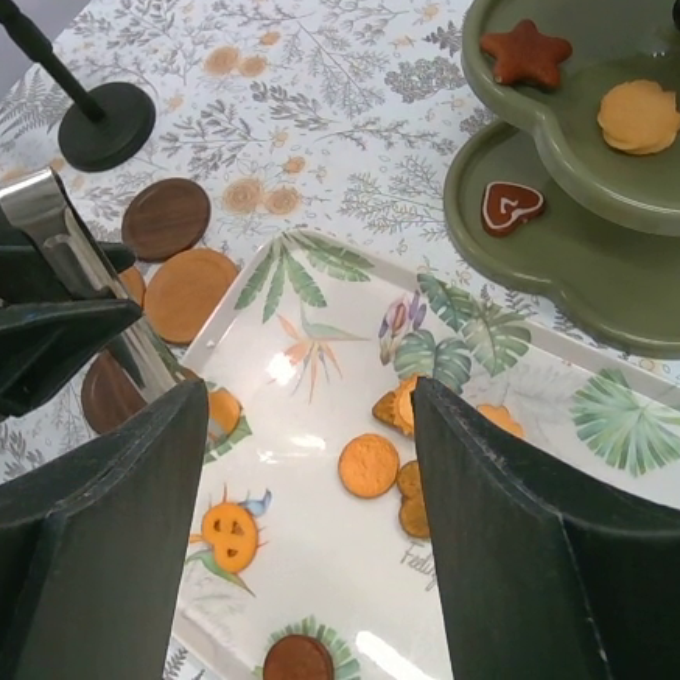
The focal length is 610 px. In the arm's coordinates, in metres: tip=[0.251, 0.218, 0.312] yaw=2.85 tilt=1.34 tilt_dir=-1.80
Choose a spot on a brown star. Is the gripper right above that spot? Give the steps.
Brown star: at (529, 56)
Spot straight below the gripper: (435, 531)
Error right in the image ≈ 0.090 m
Error up in the image ≈ 0.231 m
Image right, in the arm's axes = (cos(yaw), sin(yaw)) = (cos(2.85), sin(2.85)) = (-0.958, 0.287)
Image up, in the arm's axes = (-sin(yaw), cos(yaw)) = (-0.287, -0.958)
Move = error right × image right + error up × image up = 0.090 × (-0.958, 0.287) + 0.231 × (-0.287, -0.958) = (-0.153, -0.195) m
New position = tip + move = (0.251, 0.218) + (-0.153, -0.195) = (0.098, 0.023) m
Length of the move = √((-0.153)² + (-0.195)²) = 0.248 m
Lined up (within 0.02 m)? 0.248 ≥ 0.02, so no
